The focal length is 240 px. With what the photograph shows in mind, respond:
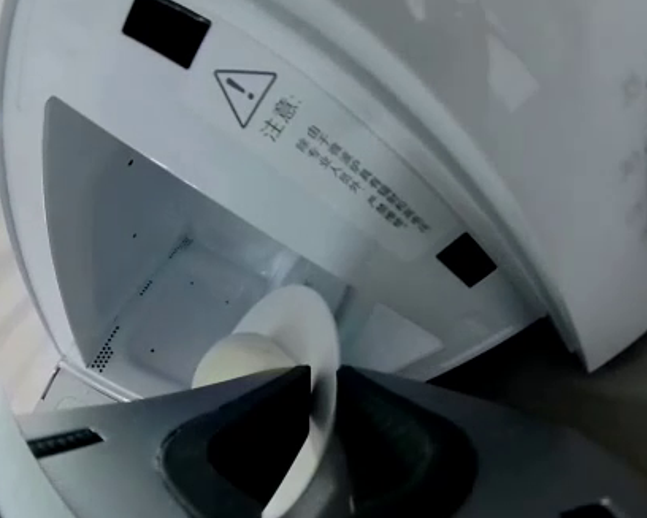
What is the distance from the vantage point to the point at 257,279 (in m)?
0.43

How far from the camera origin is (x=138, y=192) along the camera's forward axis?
7.58 inches

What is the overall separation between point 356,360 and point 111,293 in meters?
0.26

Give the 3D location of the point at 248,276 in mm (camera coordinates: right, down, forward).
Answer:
(-136, 32, 419)

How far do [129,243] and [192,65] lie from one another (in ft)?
0.85

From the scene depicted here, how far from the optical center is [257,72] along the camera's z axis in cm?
4.0

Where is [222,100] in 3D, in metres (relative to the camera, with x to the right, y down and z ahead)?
(-0.022, -0.035, 0.044)

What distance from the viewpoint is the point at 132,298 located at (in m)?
0.26

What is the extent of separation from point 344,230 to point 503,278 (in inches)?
2.37

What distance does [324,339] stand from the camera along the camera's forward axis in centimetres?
11.7

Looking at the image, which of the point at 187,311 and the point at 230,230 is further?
the point at 230,230

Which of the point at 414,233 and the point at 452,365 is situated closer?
the point at 414,233

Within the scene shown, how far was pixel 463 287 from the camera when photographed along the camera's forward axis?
76mm

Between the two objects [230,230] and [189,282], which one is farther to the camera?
[230,230]

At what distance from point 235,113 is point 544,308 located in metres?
0.13

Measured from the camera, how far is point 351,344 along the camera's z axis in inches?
6.08

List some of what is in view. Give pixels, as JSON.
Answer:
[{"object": "bun", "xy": [233, 361]}]

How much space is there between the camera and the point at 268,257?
42.1 centimetres
